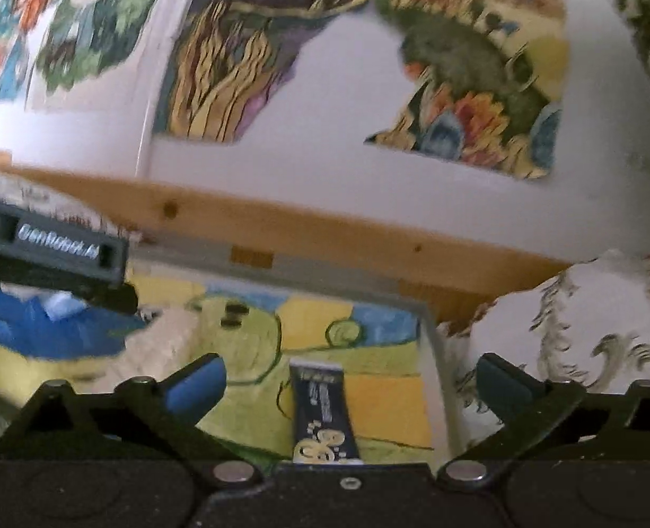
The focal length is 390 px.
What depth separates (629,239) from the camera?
433 millimetres

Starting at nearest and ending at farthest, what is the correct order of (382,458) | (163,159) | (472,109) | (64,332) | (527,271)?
(382,458), (64,332), (527,271), (472,109), (163,159)

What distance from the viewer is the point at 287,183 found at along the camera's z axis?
0.487 meters

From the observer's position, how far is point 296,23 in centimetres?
44.8

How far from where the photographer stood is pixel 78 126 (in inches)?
20.05

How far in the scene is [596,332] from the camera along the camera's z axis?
0.802ft

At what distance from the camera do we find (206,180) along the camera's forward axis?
0.499m

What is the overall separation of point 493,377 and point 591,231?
45.9 cm

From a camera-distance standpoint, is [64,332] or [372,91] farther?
[372,91]

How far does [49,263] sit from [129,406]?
76 mm

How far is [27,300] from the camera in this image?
276mm

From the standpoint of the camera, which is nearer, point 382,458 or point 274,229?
point 382,458

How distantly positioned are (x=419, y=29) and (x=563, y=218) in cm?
30.7

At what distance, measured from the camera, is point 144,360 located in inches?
10.09

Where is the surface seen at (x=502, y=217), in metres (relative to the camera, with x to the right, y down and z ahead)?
(0.220, -0.059, 0.457)

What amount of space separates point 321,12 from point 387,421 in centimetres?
47.6

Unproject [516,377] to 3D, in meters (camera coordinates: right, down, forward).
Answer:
(0.052, 0.031, 0.097)

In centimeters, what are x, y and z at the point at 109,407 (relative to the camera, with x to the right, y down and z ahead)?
(-4.8, 3.2, 7.5)

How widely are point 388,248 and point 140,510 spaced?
1.267 ft

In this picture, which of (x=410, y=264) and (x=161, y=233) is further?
(x=161, y=233)

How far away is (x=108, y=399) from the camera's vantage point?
77mm

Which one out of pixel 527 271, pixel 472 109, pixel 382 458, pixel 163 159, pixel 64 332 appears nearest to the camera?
pixel 382 458

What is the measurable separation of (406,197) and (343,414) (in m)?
0.298
